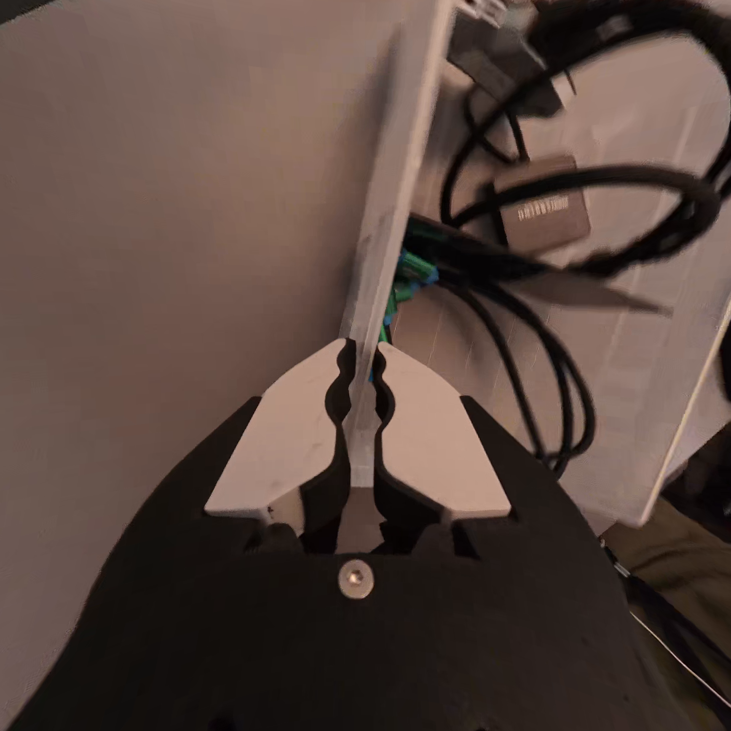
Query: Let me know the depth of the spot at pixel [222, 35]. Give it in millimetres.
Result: 162
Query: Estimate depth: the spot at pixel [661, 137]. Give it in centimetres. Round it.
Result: 22
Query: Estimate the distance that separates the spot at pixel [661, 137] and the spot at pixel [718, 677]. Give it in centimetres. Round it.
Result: 50
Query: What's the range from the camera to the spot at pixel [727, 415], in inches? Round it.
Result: 15
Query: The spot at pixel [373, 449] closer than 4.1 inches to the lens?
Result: no
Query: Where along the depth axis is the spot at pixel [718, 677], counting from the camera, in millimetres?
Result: 303
